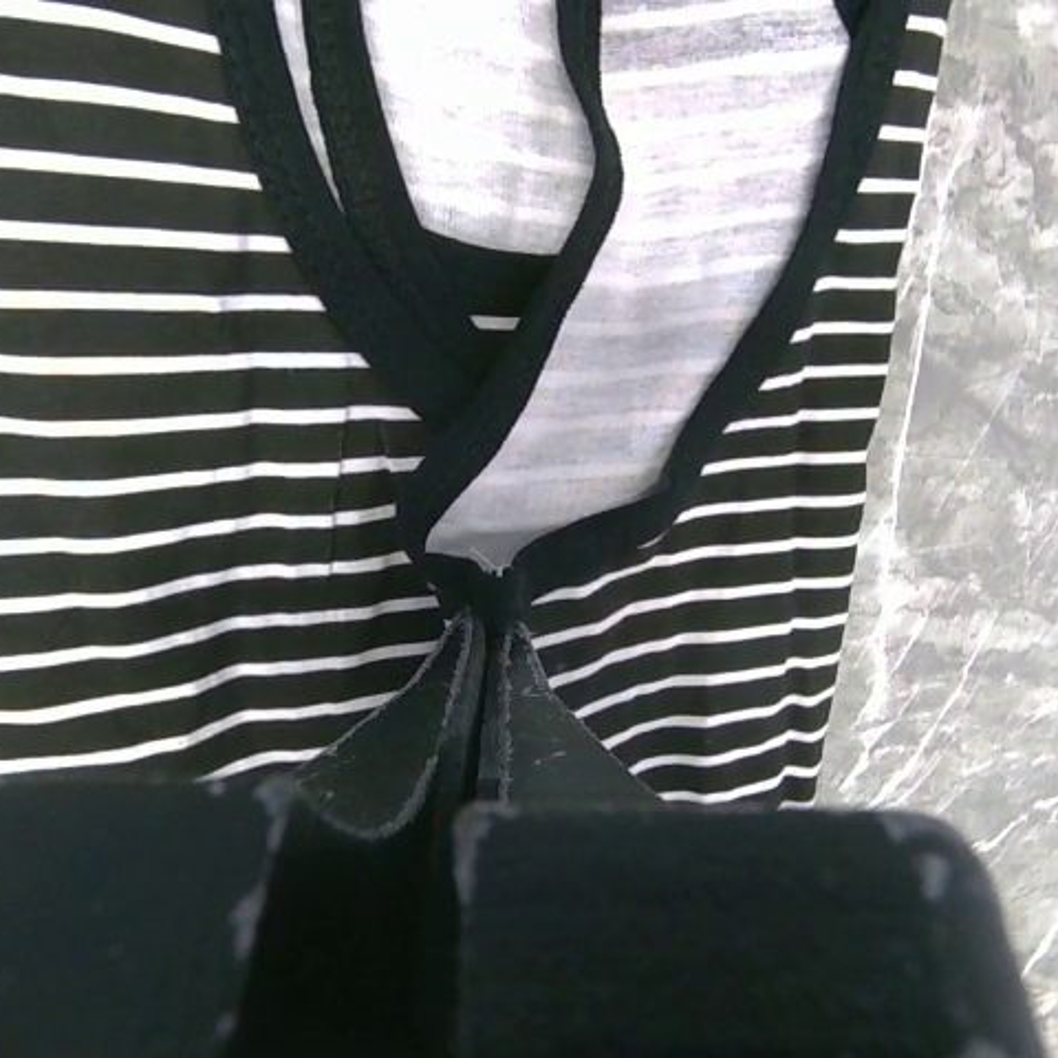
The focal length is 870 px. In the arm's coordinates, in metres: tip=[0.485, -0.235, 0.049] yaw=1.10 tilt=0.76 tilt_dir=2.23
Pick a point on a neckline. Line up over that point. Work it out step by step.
Neckline: pixel (402, 318)
Where the gripper would land: (453, 599)
Error right in the picture ≈ -0.010 m
Error up in the picture ≈ 0.054 m
Picture right, in the arm's axes = (cos(yaw), sin(yaw)) = (cos(1.10), sin(1.10)) = (0.454, 0.891)
Picture up, in the arm's axes = (-sin(yaw), cos(yaw)) = (-0.891, 0.454)
Move = error right × picture right + error up × picture up = -0.010 × (0.454, 0.891) + 0.054 × (-0.891, 0.454) = (-0.053, 0.016) m
Target = tip + move = (0.485, -0.235) + (-0.053, 0.016) = (0.432, -0.219) m
Distance to move = √((-0.053)² + 0.016²) = 0.055 m
Lined up before the move (within 0.02 m)? 0.055 ≥ 0.02, so no
